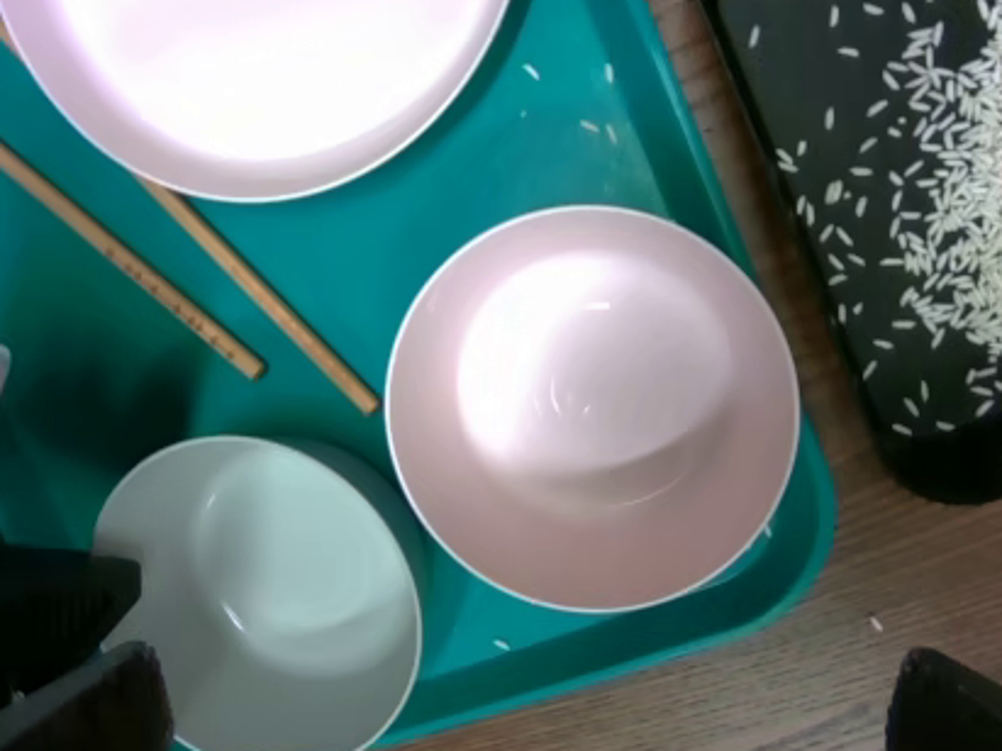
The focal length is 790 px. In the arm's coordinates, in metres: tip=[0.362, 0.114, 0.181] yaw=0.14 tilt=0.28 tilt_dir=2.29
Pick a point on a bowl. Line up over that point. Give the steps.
Bowl: at (593, 418)
Going straight down, the gripper lands at: (611, 398)
Error right in the picture ≈ -0.006 m
Error up in the picture ≈ -0.007 m
Picture right, in the arm's axes = (cos(yaw), sin(yaw)) = (cos(0.14), sin(0.14)) = (0.990, 0.140)
Picture up, in the arm's axes = (-sin(yaw), cos(yaw)) = (-0.140, 0.990)
Move = error right · picture right + error up · picture up = -0.006 · (0.990, 0.140) + (-0.007) · (-0.140, 0.990) = (-0.005, -0.008) m
Goal = tip + move = (0.362, 0.114) + (-0.005, -0.008) = (0.357, 0.106) m
Length of the move = √((-0.005)² + (-0.008)²) = 0.009 m
Lined up already (within 0.02 m)? 0.009 < 0.02, so yes
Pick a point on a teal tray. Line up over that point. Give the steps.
Teal tray: at (123, 388)
Going straight down, the gripper lands at: (611, 398)
Error right in the picture ≈ -0.192 m
Error up in the picture ≈ -0.005 m
Picture right, in the arm's axes = (cos(yaw), sin(yaw)) = (cos(0.14), sin(0.14)) = (0.990, 0.140)
Picture up, in the arm's axes = (-sin(yaw), cos(yaw)) = (-0.140, 0.990)
Move = error right · picture right + error up · picture up = -0.192 · (0.990, 0.140) + (-0.005) · (-0.140, 0.990) = (-0.189, -0.032) m
Goal = tip + move = (0.362, 0.114) + (-0.189, -0.032) = (0.173, 0.082) m
Length of the move = √((-0.189)² + (-0.032)²) = 0.192 m
Lined up already (within 0.02 m)? 0.192 ≥ 0.02, so no
